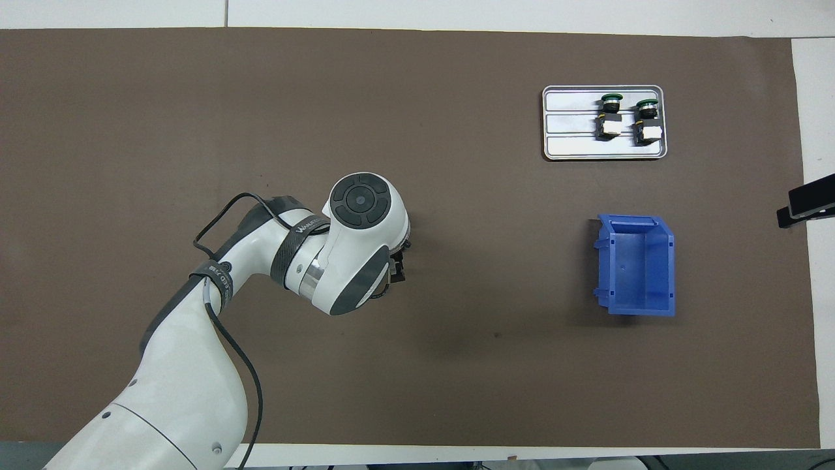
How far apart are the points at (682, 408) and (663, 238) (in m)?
0.321
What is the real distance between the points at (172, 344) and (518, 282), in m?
0.602
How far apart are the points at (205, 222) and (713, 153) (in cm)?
99.0
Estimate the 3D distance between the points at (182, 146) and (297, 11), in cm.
34.8
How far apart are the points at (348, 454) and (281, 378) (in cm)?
18.4
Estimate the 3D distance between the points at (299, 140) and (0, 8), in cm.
66.0
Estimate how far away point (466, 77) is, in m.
0.879
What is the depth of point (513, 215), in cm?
85.3
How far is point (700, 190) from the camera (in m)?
0.856
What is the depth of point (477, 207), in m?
0.854
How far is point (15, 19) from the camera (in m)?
0.890
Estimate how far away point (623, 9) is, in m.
0.893
